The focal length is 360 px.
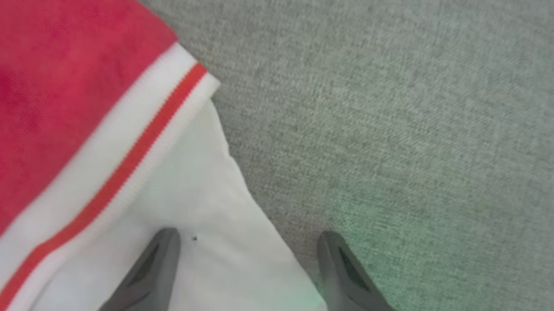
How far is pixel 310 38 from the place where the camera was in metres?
0.108

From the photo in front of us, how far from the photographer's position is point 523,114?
0.406 feet

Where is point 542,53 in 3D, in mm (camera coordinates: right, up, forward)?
(88, 34, 127)

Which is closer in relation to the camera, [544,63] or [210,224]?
[210,224]

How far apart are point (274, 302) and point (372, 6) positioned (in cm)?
9.2

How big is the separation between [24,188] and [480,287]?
138mm

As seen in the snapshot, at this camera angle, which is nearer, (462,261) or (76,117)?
(76,117)

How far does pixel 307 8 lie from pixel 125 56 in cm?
5.4

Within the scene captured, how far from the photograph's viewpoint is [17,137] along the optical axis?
0.283ft

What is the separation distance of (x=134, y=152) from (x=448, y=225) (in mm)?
96

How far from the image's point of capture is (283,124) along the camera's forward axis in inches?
4.11

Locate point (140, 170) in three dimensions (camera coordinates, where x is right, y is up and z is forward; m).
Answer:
(-0.036, -0.004, 0.091)

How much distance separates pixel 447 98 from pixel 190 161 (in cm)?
8.1

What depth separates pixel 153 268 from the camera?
8.5 cm

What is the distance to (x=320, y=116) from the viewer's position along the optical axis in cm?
10.7

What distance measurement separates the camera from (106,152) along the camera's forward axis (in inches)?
3.51

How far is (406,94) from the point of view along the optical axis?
0.114 m

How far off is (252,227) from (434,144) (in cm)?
6.2

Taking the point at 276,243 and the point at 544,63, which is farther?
the point at 544,63

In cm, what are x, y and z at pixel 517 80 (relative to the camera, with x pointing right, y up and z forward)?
(7.8, 2.4, 12.4)

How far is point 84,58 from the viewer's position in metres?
0.090
